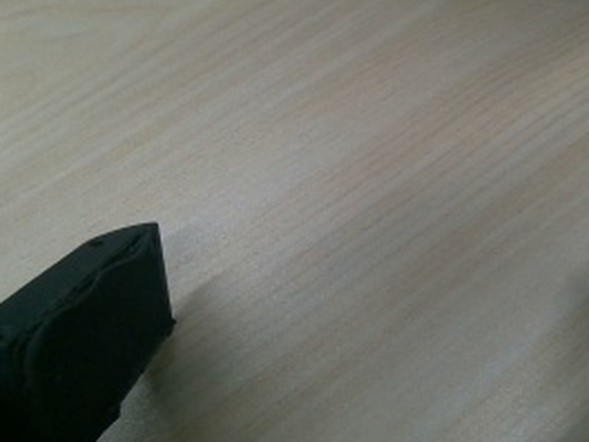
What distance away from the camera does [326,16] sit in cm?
13.9

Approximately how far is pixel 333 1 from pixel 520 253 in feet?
0.297

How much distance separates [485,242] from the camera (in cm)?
10.5

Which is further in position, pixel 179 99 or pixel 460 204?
pixel 179 99

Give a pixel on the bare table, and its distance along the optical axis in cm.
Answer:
[367,175], 11.6 cm

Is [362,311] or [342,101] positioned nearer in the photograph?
[362,311]

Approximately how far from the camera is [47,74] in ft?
0.461

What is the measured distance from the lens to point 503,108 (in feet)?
0.392

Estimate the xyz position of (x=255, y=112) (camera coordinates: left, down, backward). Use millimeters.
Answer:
(10, -28, -127)

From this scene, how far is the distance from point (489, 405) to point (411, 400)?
1.5 centimetres

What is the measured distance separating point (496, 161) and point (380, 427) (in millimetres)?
67

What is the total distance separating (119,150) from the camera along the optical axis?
0.417 feet

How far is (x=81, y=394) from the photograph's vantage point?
2.64 inches

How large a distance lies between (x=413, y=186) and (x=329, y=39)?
0.170 ft

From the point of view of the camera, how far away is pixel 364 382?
96 mm

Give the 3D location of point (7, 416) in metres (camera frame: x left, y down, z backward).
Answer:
(0.033, 0.023, -0.060)

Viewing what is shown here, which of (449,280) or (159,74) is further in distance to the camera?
(159,74)

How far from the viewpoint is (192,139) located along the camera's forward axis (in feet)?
0.413
